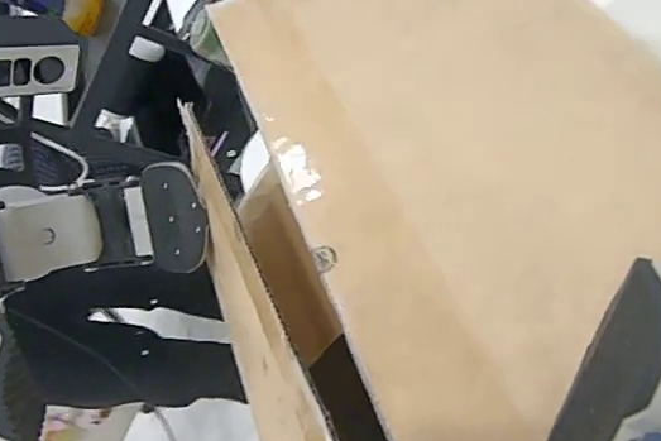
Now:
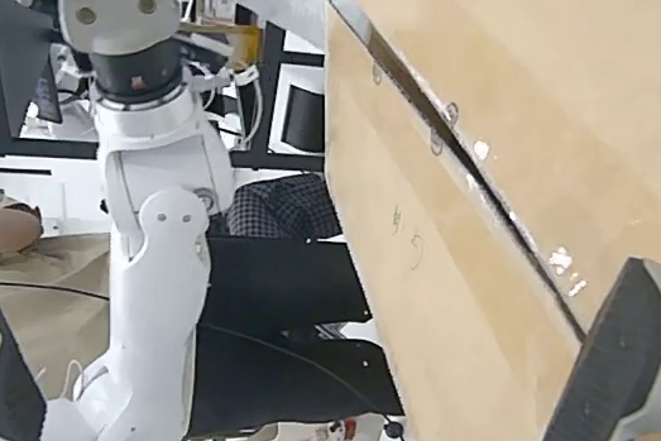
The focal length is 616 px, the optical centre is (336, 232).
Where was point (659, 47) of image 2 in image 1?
hidden
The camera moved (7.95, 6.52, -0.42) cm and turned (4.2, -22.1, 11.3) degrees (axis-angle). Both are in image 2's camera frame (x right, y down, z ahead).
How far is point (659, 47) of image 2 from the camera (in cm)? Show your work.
Match in image 1: hidden, so can't triangulate
Depth ≈ 11.2 cm
